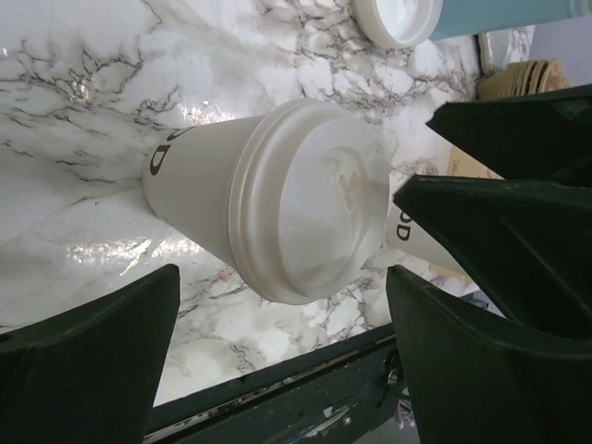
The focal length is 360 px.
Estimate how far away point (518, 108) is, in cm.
16.3
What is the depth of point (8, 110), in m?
0.167
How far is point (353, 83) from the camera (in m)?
0.337
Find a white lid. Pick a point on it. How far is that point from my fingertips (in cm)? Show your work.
Where the fingertips would meet: pixel (282, 272), depth ≈ 14.9 cm
White lid: pixel (309, 205), depth ≈ 14.0 cm
Forward = object depth - fingertip depth = 14.0 - 14.9 = -0.9 cm
Right of the fingertips ≈ 1.1 cm
Down from the fingertips ≈ -2.7 cm
Total distance = √(forward² + right² + down²) = √((-0.9)² + 1.1² + (-2.7)²) = 3.1 cm
